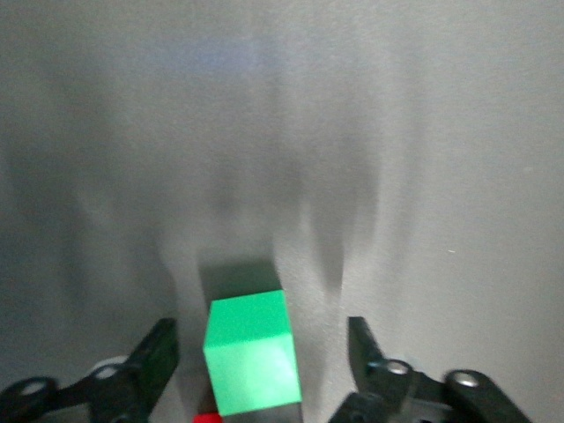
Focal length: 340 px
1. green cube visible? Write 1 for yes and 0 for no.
1
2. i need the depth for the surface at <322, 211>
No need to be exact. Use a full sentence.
In camera coordinates, the surface at <322, 211> has a depth of 6 inches.
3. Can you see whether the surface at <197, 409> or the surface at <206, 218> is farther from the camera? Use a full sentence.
Out of the surface at <197, 409> and the surface at <206, 218>, the one further from the camera is the surface at <197, 409>.
